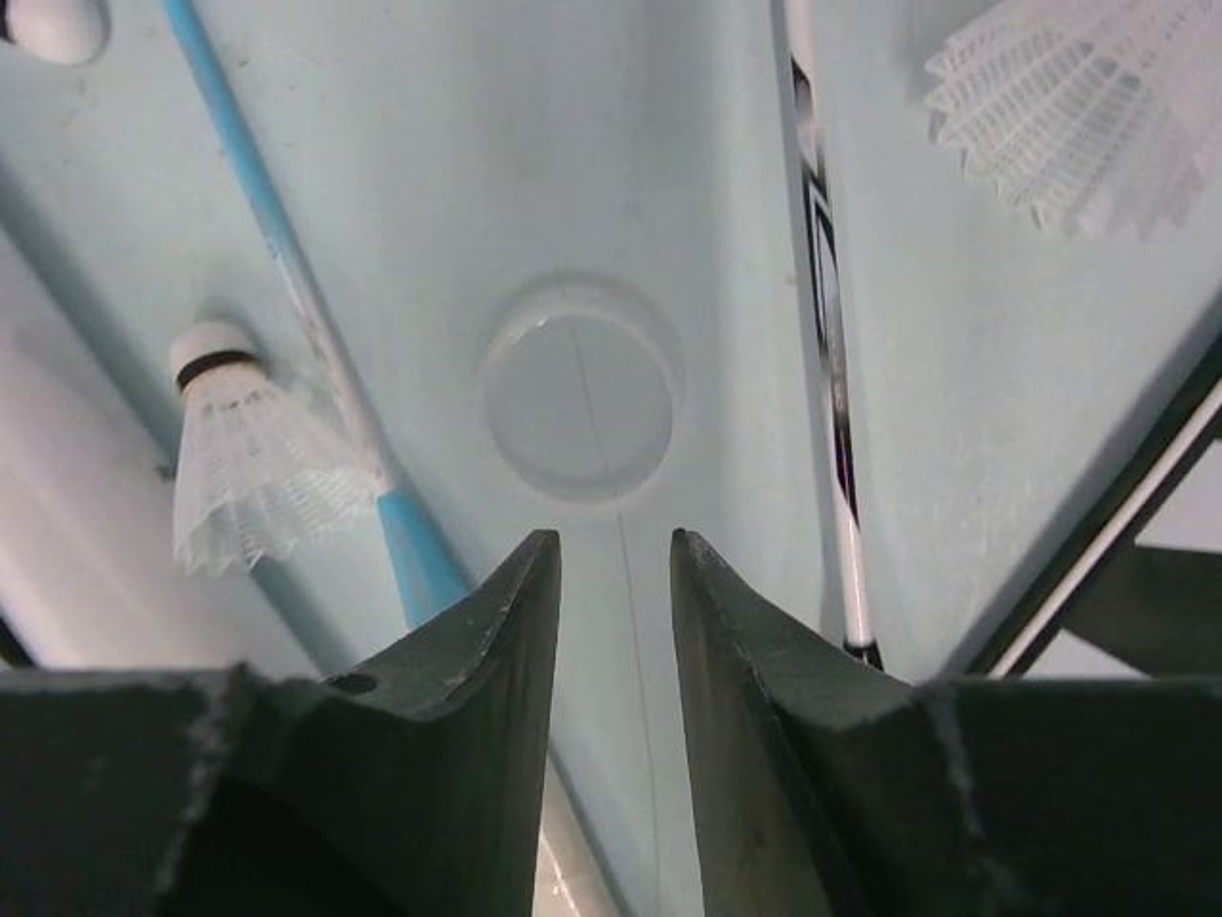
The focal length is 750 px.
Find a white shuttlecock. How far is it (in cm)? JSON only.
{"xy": [270, 478], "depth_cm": 22.7}
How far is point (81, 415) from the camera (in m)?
0.23
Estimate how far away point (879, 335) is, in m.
0.21
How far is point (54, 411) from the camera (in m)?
0.23
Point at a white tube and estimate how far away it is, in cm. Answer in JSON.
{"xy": [96, 597], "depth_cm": 23.2}
